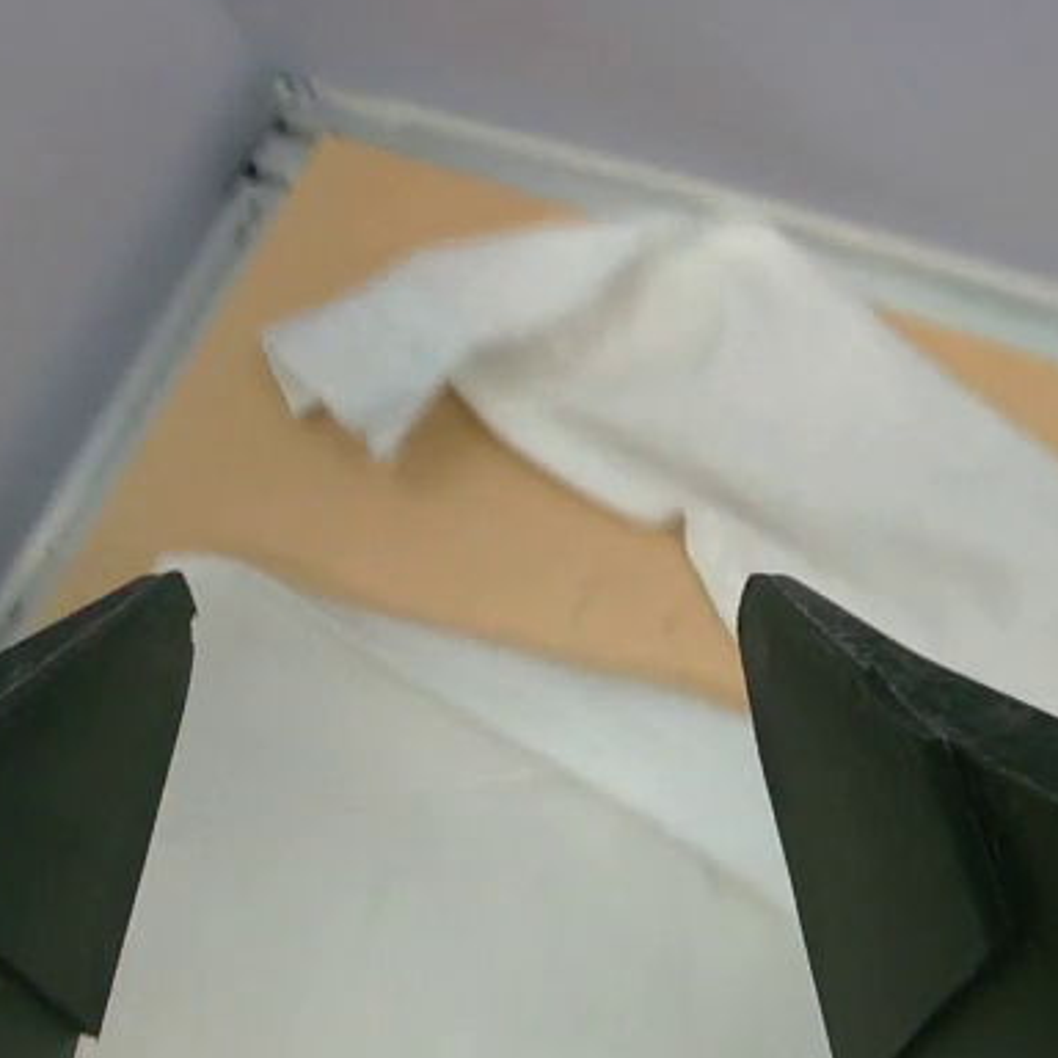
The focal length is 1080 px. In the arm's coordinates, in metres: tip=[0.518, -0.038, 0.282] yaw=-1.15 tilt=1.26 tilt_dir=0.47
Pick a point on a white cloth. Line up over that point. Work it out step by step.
White cloth: pixel (679, 365)
Going straight down, the gripper lands at: (589, 780)
Error right in the image: about 0.041 m
Error up in the image: about 0.161 m
Image right, in the arm's axes = (cos(yaw), sin(yaw)) = (cos(-1.15), sin(-1.15)) = (0.408, -0.913)
Image up, in the arm's axes = (-sin(yaw), cos(yaw)) = (0.913, 0.408)
Move = error right * image right + error up * image up = 0.041 * (0.408, -0.913) + 0.161 * (0.913, 0.408) = (0.164, 0.028) m
Target = tip + move = (0.518, -0.038) + (0.164, 0.028) = (0.682, -0.010) m
Length of the move = sqrt(0.164^2 + 0.028^2) = 0.166 m
Already lined up (within 0.02 m)? 0.166 >= 0.02, so no
